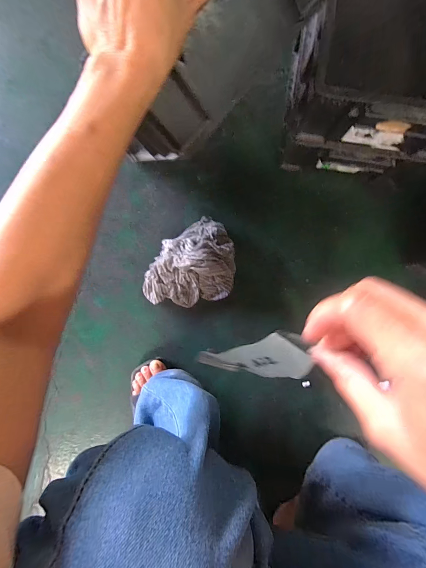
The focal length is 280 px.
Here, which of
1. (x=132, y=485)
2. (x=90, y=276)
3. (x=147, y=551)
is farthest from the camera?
(x=90, y=276)

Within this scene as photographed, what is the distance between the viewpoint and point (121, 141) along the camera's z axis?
0.207 meters

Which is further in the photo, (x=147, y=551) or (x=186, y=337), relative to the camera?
(x=186, y=337)

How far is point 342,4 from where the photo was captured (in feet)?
1.682

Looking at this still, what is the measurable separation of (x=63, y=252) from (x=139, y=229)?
14.43 inches

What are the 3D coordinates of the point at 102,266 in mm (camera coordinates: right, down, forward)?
(-219, -35, 546)

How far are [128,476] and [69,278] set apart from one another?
137 mm

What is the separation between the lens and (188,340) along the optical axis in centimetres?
56.7

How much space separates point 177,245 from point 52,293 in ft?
1.060

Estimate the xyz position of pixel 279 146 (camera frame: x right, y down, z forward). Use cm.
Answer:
(12.6, -26.2, 52.4)

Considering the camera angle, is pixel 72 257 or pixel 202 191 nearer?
pixel 72 257

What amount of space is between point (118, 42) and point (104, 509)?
289 mm

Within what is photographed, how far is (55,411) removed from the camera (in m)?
0.540

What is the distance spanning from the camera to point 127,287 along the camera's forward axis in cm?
55.2

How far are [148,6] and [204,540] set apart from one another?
319mm

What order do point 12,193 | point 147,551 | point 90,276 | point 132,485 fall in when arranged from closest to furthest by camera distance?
point 147,551, point 132,485, point 12,193, point 90,276

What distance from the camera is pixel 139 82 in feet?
0.650

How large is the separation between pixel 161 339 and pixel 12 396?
393 millimetres

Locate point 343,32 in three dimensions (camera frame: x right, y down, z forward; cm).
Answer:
(25.4, -49.0, 53.6)

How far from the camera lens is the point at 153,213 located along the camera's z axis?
0.551m

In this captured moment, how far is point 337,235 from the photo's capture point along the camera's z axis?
56.9 centimetres

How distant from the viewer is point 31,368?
0.592 feet

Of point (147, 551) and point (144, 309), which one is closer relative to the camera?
point (147, 551)
